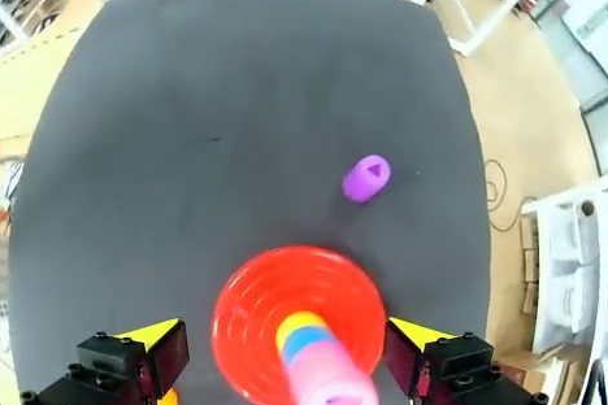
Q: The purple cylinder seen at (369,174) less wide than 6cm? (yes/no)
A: yes
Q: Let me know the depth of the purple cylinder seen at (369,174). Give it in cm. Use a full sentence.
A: The purple cylinder seen at (369,174) is at a depth of 24.2cm.
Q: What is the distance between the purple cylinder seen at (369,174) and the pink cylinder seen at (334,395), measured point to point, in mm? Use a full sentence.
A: The segment joining the purple cylinder seen at (369,174) and the pink cylinder seen at (334,395) has a length of 191mm.
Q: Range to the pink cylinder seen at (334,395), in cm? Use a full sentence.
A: The z-distance from the camera to the pink cylinder seen at (334,395) is 10.5cm.
